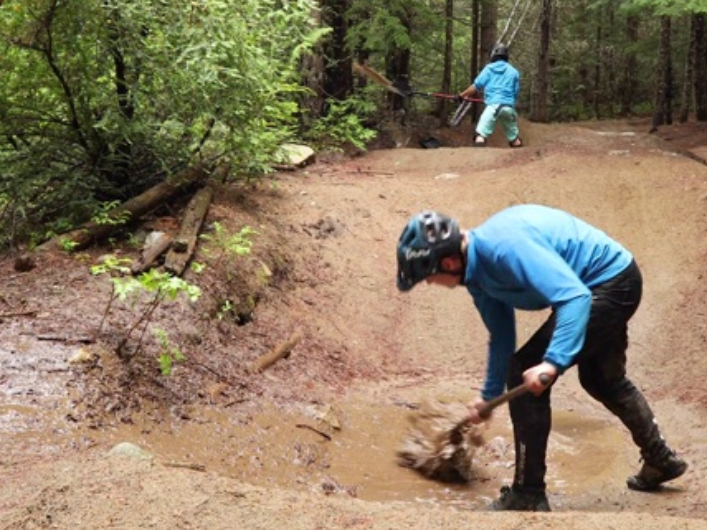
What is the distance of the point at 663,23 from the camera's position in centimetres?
2159

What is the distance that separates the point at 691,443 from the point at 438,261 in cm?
313

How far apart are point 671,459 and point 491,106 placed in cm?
1099

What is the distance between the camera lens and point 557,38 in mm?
33578

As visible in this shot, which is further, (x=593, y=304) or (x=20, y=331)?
(x=20, y=331)

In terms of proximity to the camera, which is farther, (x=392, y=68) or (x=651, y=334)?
(x=392, y=68)

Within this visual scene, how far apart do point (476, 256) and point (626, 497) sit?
1.96m

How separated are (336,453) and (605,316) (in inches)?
87.6

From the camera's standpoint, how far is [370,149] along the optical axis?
17.3 metres

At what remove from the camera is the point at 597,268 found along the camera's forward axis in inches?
176

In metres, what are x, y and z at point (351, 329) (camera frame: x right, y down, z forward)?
(-0.02, 0.65, 8.63)

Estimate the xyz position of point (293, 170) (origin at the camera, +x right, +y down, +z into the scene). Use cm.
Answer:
(-87, -138, 1267)

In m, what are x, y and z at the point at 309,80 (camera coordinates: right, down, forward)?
(-0.79, -3.39, 15.88)

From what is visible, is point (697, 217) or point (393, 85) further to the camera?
point (393, 85)

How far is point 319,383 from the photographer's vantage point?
7048 millimetres

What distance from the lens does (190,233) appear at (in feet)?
26.1

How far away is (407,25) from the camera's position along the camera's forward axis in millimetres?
19638

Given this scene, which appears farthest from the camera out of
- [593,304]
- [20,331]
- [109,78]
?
[109,78]

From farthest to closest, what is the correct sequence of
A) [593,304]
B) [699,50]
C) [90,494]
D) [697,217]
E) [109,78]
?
1. [699,50]
2. [697,217]
3. [109,78]
4. [593,304]
5. [90,494]

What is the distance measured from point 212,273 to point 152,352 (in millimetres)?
1629

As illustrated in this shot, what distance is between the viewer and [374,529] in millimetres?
3304

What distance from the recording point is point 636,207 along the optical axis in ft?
35.1

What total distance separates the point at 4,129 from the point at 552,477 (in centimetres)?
576
